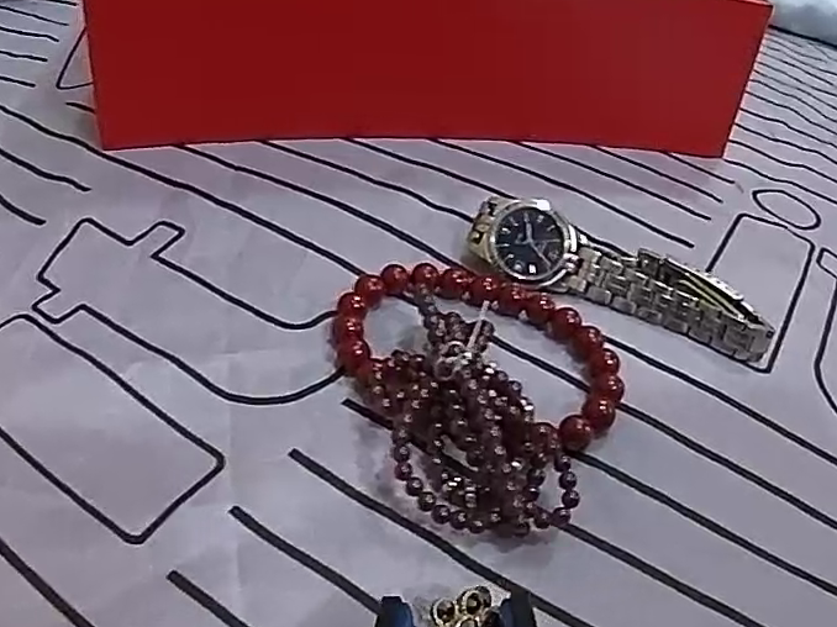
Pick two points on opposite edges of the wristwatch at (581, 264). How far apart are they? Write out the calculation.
Physical span ~ 8.6 cm
Endpoints: (475, 216), (769, 349)
Apparent span = sqrt((769 - 475)**2 + (349 - 216)**2) = 323 px
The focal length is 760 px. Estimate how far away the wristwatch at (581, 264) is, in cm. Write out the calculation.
Distance from the camera = focal length * physical span / apparent span = 760 * 8.6 / 323 = 20.2 cm
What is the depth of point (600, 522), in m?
0.156
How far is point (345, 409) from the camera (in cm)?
16.6
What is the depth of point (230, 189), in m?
0.215
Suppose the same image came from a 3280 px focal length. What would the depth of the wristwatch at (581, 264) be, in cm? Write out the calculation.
Distance from the camera = focal length * physical span / apparent span = 3280 * 8.6 / 323 = 87.3 cm
